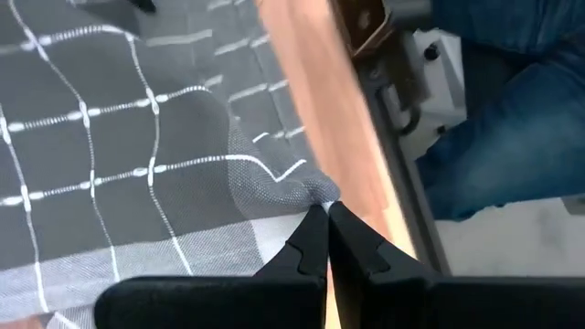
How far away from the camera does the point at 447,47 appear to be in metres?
1.021

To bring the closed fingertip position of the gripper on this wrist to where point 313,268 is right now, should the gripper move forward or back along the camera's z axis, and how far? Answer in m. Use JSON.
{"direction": "back", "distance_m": 0.048}

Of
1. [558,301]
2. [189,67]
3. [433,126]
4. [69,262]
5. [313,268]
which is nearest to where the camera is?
[558,301]

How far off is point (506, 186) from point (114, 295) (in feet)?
1.913

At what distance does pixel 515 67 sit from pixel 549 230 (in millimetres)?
899

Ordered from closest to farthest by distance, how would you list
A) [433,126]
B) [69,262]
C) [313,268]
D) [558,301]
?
[558,301], [313,268], [69,262], [433,126]

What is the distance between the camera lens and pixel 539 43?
53.4cm

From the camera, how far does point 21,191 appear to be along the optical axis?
143mm

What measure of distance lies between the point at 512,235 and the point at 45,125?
137.7cm

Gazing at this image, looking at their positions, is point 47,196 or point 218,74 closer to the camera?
point 47,196

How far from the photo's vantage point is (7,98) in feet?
0.469

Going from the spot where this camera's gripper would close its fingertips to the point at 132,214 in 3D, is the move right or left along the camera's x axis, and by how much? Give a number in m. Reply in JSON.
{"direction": "left", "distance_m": 0.089}

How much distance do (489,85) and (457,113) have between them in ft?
1.361

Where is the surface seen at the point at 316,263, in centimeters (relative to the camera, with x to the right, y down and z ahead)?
(0.5, 2.0, 6.3)

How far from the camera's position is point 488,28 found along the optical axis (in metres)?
0.562

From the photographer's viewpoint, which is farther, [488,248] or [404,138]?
[488,248]

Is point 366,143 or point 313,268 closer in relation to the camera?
point 313,268

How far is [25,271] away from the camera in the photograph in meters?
0.139

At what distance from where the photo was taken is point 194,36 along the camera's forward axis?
17.7 cm

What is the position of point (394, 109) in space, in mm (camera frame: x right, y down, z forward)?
(67, -39, 199)

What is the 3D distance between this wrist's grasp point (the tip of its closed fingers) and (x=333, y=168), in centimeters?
7.9

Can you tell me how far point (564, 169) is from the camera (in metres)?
0.467

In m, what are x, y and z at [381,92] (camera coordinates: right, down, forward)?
(0.058, -0.050, 0.198)

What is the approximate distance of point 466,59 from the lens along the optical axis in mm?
655

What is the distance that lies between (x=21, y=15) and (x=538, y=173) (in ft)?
2.052

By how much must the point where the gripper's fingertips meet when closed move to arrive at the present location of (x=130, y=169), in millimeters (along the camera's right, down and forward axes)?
(-92, -18, 36)

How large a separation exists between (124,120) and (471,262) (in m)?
1.216
